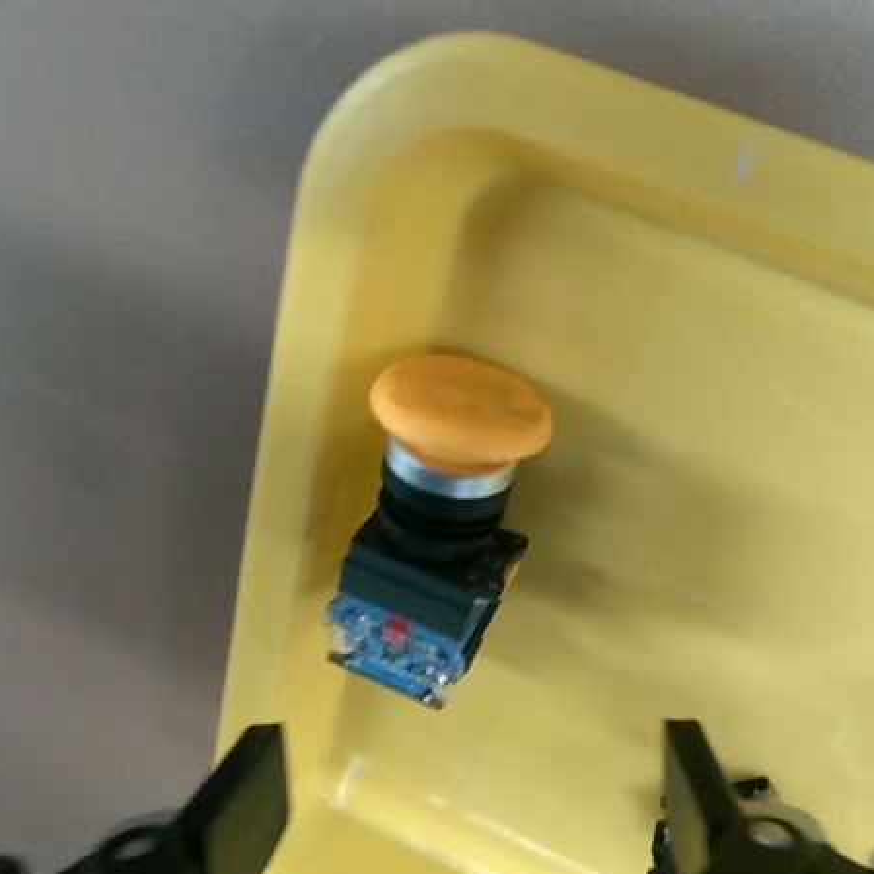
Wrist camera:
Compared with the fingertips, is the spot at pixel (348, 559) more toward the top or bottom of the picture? top
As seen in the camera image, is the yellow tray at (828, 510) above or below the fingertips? above
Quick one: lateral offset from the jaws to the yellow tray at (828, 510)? 79 mm right
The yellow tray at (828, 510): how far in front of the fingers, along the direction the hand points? 10 mm
